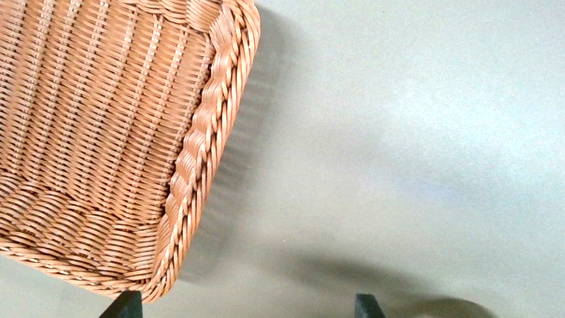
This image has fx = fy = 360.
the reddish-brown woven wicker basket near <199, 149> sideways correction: Left: 4cm
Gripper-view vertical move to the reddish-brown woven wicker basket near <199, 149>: Up
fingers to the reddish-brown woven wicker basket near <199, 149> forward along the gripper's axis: 9cm
